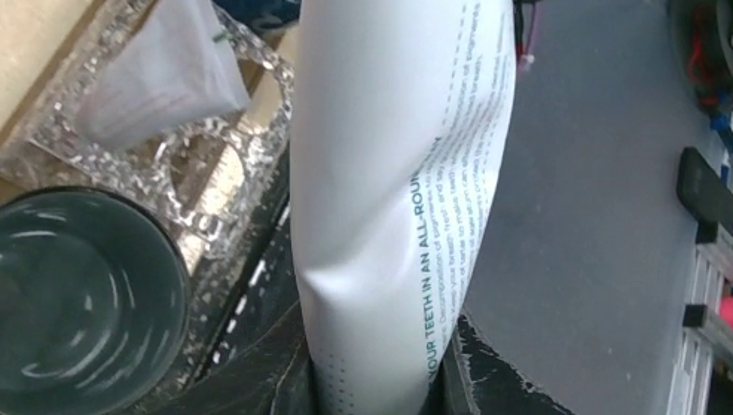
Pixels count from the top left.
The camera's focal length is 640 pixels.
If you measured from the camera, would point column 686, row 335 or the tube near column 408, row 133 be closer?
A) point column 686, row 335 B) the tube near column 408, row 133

B

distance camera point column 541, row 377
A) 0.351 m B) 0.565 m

B

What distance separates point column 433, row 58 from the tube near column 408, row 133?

0.010 m.

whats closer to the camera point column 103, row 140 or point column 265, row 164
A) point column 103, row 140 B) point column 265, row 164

A

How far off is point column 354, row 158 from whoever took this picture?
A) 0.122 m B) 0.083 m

B

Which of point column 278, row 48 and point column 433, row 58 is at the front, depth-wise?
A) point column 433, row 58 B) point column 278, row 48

A

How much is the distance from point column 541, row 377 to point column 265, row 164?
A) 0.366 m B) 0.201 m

A

